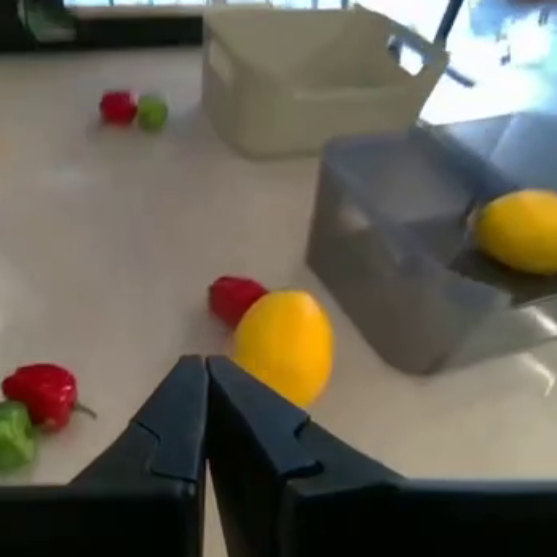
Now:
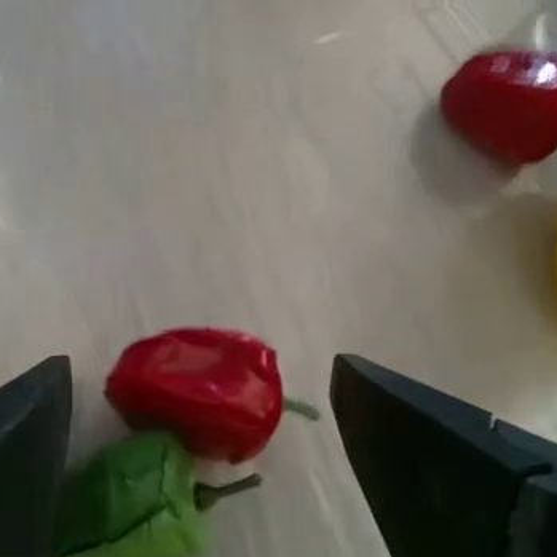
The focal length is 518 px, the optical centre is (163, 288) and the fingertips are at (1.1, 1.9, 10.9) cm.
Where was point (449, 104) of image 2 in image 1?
[211, 299]
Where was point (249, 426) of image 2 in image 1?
[60, 408]
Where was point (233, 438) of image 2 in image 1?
[54, 413]
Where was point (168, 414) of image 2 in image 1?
[26, 398]
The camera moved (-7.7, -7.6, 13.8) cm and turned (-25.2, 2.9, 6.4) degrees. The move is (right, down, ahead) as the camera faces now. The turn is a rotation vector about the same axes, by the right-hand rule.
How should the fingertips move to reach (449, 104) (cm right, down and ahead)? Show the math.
Match in image 1: (211, 299)
Lens distortion: small
Without the rotation = (211, 299) rotated by (25.2, -2.9, -6.4) degrees = (175, 54)
Parallax in x = 175 - 449 = -274 px
Pixels from centre = 175 - 163 = 12 px
Depth = (focal length · move right - pixels from centre · move ahead) / parallax = (518 · (-7.7) - 12 · 13.8) / (-274) = (-3988.6 - 165.6) / (-274) = -4154.2 / (-274) = 15.2 cm
Right of the camera = (x - centre x) · depth / focal length = (449 - 163) · 15.2 / 518 = 8.4 cm
Down from the camera = (y - centre y) · depth / focal length = (104 - 288) · 15.2 / 518 = -5.4 cm
From the fingertips = (right, down, depth) - fingertips = (8.4, -5.4, 15.2) - (1.1, 1.9, 10.9) = (7.3, -7.3, 4.3) cm
Between the fingers? no
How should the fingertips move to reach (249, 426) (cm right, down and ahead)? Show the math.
Match in image 1: (60, 408)
Lens distortion: small
Without the rotation = (60, 408) rotated by (25.2, -2.9, -6.4) degrees = (34, 189)
Parallax in y = 189 - 426 = -237 px
Pixels from centre = 189 - 288 = -99 px
Depth = (focal length · move down - pixels from centre · move ahead) / parallax = (518 · (-7.6) - (-99) · 13.8) / (-237) = (-3936.8 - (-1366.2)) / (-237) = -2570.6 / (-237) = 10.8 cm
Right of the camera = (x - centre x) · depth / focal length = (249 - 163) · 10.8 / 518 = 1.8 cm
Down from the camera = (y - centre y) · depth / focal length = (426 - 288) · 10.8 / 518 = 2.9 cm
From the fingertips = (right, down, depth) - fingertips = (1.8, 2.9, 10.8) - (1.1, 1.9, 10.9) = (0.7, 1.0, -0.1) cm
Between the fingers? yes
